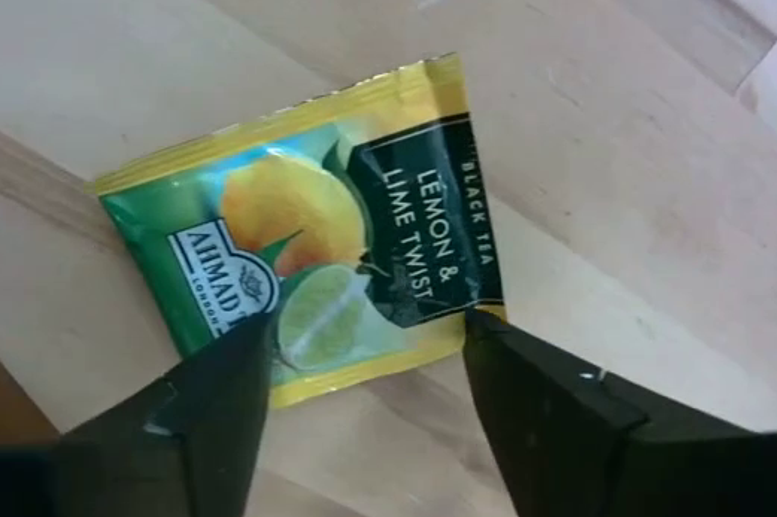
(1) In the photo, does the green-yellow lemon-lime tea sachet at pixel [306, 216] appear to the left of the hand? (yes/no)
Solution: yes
